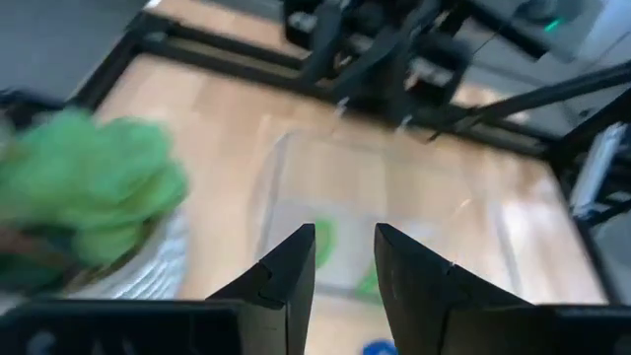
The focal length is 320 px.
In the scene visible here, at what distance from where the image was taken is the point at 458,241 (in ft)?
1.41

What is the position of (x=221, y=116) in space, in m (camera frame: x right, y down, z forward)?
(-0.132, -0.088, 0.436)

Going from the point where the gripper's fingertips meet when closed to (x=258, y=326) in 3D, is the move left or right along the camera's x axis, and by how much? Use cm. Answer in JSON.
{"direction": "left", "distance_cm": 1.7}

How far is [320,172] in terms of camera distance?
1.404 feet

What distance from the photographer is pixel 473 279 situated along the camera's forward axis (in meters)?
0.07

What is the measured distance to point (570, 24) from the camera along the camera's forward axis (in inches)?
32.67

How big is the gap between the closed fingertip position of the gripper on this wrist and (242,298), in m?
0.06

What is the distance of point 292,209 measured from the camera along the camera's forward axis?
38.5 centimetres

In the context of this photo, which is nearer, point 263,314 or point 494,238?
point 263,314

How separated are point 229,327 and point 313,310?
315 mm

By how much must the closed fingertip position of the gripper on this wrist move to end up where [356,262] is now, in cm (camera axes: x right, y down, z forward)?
(3.4, 7.5, 25.8)

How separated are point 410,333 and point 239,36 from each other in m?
0.56

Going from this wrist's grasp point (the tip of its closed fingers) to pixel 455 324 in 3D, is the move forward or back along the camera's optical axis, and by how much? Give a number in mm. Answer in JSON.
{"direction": "back", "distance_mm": 54}

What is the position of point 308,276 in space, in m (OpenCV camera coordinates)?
(-0.002, 0.023, 0.075)

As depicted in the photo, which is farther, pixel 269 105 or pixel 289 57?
pixel 289 57

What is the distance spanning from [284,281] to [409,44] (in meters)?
0.26

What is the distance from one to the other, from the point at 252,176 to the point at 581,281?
1.581 feet

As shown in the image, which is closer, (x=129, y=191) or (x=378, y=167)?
(x=129, y=191)

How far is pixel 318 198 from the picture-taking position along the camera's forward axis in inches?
15.88

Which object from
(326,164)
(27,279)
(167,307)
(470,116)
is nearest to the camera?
(167,307)

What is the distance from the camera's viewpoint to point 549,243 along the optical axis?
47.4cm

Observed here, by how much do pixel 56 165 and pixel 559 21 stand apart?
107.7 cm

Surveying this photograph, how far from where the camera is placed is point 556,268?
17.68 inches

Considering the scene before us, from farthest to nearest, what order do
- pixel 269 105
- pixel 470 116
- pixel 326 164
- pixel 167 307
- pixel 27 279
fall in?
pixel 470 116 > pixel 269 105 > pixel 326 164 > pixel 27 279 > pixel 167 307

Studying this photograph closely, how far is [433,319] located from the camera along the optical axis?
64 millimetres

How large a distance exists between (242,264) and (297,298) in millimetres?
290

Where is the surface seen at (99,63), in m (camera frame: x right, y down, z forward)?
(-0.279, -0.150, 0.402)
